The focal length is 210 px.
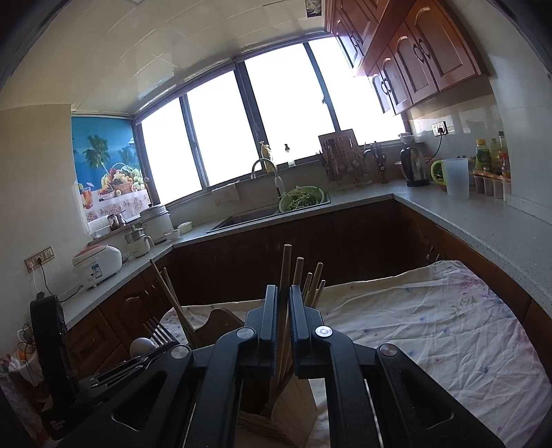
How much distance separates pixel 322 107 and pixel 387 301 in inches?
67.85

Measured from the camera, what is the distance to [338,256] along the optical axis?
1183 millimetres

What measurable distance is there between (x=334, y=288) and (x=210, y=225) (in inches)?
54.91

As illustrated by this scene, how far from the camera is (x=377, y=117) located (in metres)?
1.48

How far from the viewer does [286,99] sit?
5.215 feet

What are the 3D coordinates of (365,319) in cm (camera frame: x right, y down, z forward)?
(15.9, 15.4, 35.1)

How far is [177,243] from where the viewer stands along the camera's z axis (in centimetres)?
133.9

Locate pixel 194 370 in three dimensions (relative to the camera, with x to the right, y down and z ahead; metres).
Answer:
(-0.032, 0.050, 0.063)

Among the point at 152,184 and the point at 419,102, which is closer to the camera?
the point at 419,102

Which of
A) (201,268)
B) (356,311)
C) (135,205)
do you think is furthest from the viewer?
(135,205)

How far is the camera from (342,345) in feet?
0.23

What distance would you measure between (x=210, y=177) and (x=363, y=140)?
145.4cm

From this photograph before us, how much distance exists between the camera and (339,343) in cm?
7.2

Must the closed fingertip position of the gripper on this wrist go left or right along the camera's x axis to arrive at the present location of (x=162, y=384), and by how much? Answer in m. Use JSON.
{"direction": "left", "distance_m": 0.044}

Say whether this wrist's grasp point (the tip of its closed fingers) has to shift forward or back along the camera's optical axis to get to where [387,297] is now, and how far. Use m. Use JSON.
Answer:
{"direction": "forward", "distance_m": 0.246}

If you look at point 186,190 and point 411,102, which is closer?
point 411,102

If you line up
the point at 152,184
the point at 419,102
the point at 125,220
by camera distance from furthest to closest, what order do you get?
the point at 152,184 > the point at 125,220 > the point at 419,102

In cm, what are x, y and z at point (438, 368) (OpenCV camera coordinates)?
(22.3, 18.7, 19.1)

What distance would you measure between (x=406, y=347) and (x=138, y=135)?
2759mm

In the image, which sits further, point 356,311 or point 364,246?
point 364,246

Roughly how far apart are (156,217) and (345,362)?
182.9 centimetres

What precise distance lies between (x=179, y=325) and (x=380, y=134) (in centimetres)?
187.8

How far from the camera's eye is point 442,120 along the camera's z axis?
925 millimetres

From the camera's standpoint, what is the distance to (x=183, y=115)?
174.9 cm

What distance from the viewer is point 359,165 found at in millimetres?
1326

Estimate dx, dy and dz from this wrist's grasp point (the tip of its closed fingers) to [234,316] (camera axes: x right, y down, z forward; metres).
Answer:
(-0.045, 0.040, 0.061)

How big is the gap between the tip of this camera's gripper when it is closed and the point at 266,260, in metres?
1.14
